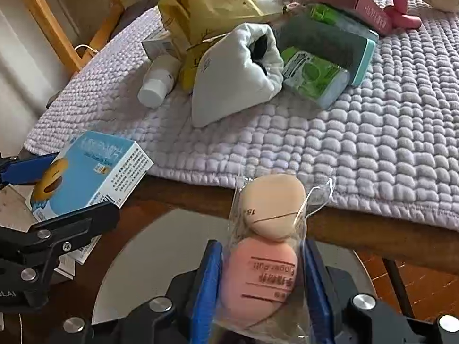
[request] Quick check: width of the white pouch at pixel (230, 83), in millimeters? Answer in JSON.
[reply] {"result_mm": 72}
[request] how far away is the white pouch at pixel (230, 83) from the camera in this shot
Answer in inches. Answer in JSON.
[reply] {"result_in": 7.7}
